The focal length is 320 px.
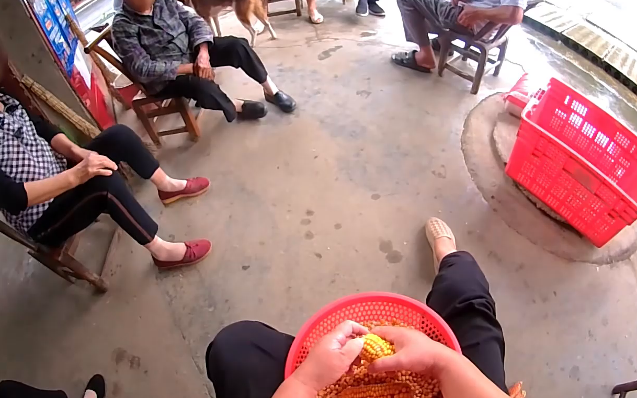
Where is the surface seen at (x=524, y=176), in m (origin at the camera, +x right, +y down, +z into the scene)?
(0.833, -0.089, 1.110)

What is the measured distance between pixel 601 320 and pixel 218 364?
132.4 cm

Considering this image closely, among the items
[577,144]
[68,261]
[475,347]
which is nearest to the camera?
[475,347]

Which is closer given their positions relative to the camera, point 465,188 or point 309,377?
point 309,377

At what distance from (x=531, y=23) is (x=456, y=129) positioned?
2.77 meters

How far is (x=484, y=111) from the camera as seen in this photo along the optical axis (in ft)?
4.87

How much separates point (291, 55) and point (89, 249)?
65.48 inches

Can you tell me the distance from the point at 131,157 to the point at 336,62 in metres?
1.35

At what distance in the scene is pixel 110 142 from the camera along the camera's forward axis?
0.98 m

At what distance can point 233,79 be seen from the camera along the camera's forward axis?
1.82 metres

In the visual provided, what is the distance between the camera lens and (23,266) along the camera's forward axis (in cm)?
116.0

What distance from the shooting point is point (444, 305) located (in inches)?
21.66

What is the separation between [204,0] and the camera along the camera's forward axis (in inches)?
73.09

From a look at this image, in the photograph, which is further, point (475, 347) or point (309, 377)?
point (475, 347)

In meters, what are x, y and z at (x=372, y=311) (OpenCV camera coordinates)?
(0.106, 0.221, 0.601)

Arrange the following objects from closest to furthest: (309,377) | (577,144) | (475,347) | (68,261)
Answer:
(309,377), (475,347), (68,261), (577,144)

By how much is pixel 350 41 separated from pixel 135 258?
1942 millimetres

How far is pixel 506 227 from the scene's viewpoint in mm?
1090

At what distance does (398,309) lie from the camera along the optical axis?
592 millimetres

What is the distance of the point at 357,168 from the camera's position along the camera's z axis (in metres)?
1.32

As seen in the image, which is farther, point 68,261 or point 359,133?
point 359,133

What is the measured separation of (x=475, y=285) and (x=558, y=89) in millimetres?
1094

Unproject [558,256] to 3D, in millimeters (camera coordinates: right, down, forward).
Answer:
(944, 224, 992)
